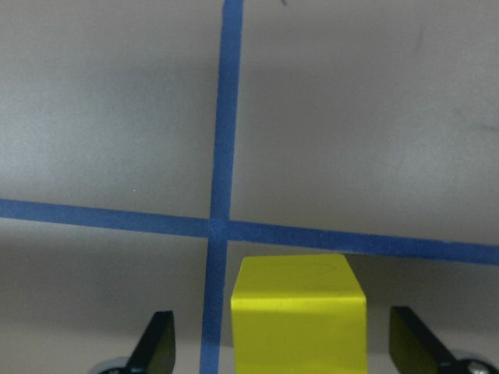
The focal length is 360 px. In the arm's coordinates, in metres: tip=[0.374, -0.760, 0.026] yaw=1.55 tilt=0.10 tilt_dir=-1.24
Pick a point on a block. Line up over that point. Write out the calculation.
Block: at (299, 305)
Spot straight below the gripper: (279, 317)
Error right in the picture ~ 0.008 m
Error up in the picture ~ 0.022 m
Picture right, in the arm's axes = (cos(yaw), sin(yaw)) = (cos(1.55), sin(1.55)) = (0.021, 1.000)
Picture up, in the arm's axes = (-sin(yaw), cos(yaw)) = (-1.000, 0.021)
Move = error right * picture right + error up * picture up = 0.008 * (0.021, 1.000) + 0.022 * (-1.000, 0.021) = (-0.022, 0.008) m
Goal = tip + move = (0.374, -0.760) + (-0.022, 0.008) = (0.352, -0.752) m
Length of the move = sqrt((-0.022)**2 + 0.008**2) = 0.023 m
Lined up to begin with (within 0.02 m)? 0.023 >= 0.02, so no
